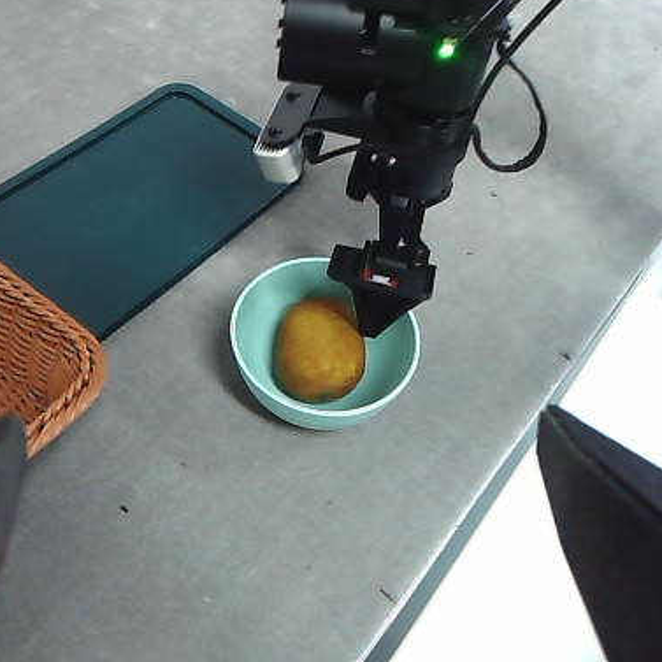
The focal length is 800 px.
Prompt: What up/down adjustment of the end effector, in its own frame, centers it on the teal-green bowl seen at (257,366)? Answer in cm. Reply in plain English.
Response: The TCP, moving up or down in the gripper frame to center on the teal-green bowl seen at (257,366), needs to go 19 cm down.

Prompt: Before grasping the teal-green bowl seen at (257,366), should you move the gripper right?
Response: no

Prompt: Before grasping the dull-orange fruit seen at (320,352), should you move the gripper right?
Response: yes

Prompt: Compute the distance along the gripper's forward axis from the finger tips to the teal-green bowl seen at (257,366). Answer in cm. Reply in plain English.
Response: Moving straight along its axis, the tool tip reaches the level of the teal-green bowl seen at (257,366) after 36 cm.

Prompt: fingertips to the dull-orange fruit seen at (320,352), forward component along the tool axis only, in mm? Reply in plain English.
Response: Along the tool axis, the dull-orange fruit seen at (320,352) sits beyond the tool tip by 344 mm.

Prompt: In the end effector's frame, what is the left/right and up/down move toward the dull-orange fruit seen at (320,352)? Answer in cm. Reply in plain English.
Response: The sideways and vertical offset from the gripper's axis to the dull-orange fruit seen at (320,352) is 2 cm to the right and 17 cm down.

